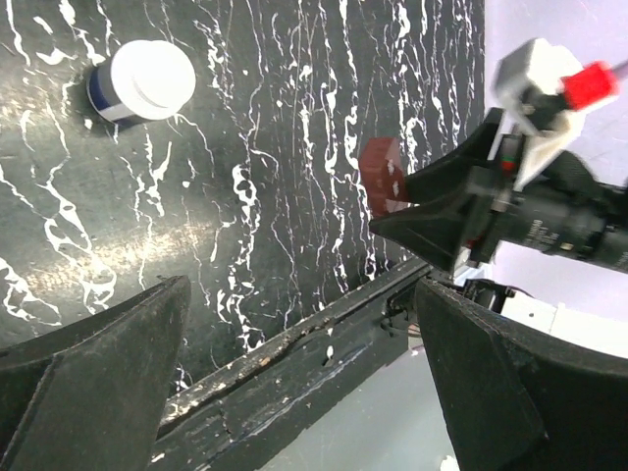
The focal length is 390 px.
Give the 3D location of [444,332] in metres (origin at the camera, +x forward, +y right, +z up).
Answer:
(0.119, 0.043, -0.029)

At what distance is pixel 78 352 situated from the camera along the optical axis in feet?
0.25

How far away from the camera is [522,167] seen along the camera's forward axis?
0.775ft

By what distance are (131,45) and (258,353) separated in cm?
32.7

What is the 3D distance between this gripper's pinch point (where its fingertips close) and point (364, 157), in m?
0.18

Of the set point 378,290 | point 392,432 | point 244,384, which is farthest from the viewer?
point 392,432

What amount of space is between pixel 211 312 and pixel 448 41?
1.840 feet

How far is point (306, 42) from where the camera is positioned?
0.42 meters

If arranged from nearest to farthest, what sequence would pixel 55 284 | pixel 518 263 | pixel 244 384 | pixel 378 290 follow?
1. pixel 55 284
2. pixel 244 384
3. pixel 378 290
4. pixel 518 263

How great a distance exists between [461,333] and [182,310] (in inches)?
3.76

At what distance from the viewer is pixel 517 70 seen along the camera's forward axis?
208 mm

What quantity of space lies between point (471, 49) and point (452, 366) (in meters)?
0.72

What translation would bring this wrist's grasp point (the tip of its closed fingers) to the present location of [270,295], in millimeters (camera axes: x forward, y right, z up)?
(288, -40, -47)

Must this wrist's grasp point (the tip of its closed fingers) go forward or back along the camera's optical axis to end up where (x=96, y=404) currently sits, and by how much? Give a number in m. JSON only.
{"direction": "back", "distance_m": 0.066}

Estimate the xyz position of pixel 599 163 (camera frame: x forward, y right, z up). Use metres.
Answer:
(0.656, 0.505, 0.130)

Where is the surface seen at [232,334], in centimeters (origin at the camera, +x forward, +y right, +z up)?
(40.9, -8.0, -10.2)

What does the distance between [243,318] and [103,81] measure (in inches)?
10.22

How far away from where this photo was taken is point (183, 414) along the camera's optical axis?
1.273ft

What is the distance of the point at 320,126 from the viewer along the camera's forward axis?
45.3 centimetres

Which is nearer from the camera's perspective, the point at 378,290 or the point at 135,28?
the point at 135,28

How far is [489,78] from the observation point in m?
0.73

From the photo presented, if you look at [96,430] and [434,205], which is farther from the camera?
[434,205]

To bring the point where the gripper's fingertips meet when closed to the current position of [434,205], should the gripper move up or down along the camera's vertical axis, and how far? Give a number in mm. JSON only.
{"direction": "up", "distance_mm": 43}

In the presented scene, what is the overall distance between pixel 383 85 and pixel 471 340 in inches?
19.13

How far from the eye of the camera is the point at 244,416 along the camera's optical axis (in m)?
0.44

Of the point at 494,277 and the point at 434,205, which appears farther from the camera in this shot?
the point at 494,277

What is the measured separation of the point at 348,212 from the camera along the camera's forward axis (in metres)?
0.51
